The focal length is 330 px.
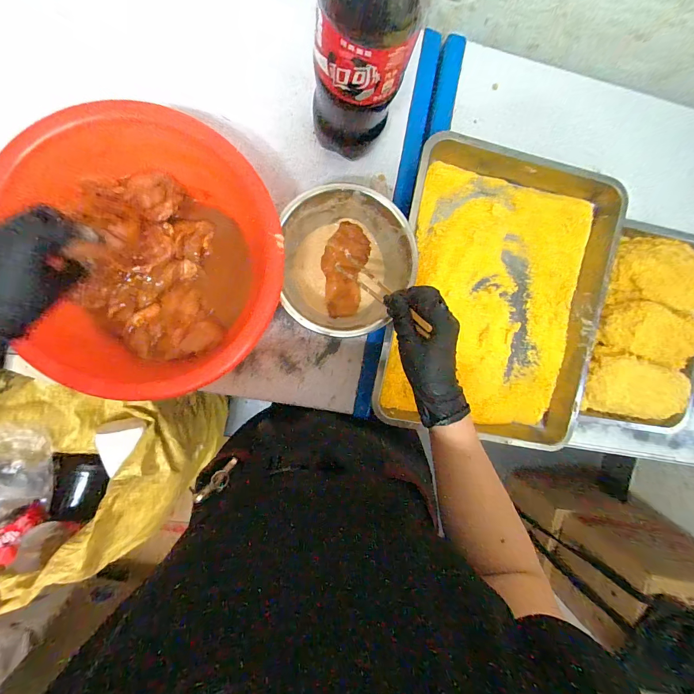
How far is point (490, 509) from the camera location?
0.36 m

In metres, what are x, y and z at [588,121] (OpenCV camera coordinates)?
(0.398, -0.371, 0.545)

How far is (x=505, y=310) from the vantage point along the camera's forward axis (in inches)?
22.68

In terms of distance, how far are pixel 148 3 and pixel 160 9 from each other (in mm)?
18

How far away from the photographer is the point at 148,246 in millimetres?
450

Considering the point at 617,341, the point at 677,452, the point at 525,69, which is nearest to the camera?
the point at 525,69

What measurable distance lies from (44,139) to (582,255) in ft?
2.54

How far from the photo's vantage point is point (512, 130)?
0.56 m

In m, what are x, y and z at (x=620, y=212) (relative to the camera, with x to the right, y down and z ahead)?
(0.449, -0.221, 0.544)

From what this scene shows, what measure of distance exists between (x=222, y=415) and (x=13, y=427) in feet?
1.87

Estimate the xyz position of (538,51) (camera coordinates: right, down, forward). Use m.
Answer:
(0.333, -0.514, 0.575)

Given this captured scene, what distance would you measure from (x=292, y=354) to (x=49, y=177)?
37.0 cm

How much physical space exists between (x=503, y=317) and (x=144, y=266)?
0.56 meters

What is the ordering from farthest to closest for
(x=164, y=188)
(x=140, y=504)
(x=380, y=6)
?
(x=140, y=504), (x=164, y=188), (x=380, y=6)

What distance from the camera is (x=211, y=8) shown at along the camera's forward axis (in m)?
0.54

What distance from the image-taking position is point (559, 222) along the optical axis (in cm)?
54.9

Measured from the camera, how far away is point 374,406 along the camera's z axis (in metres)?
0.51

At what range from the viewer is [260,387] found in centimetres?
52.6

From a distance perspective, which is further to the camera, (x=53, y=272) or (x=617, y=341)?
(x=617, y=341)

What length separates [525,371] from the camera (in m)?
0.59

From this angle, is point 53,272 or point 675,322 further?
point 675,322

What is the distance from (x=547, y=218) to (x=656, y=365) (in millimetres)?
348

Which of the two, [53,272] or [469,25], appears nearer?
[53,272]
